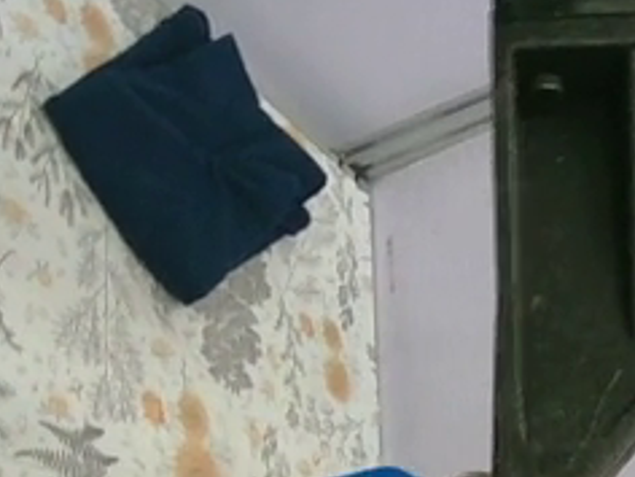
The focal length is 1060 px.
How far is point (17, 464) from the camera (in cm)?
56.6
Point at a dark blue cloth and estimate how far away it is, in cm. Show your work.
Location: (192, 171)
Edge pixels: (120, 54), (256, 254)
Size in the image = sqrt((256 - 120)^2 + (254 - 54)^2) = 242 px
Physical size: about 16.5 cm
Distance = focal length * physical size / size in the image = 1060 * 16.5 / 242 = 72.3 cm
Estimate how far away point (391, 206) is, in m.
1.067
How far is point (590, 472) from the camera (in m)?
0.177
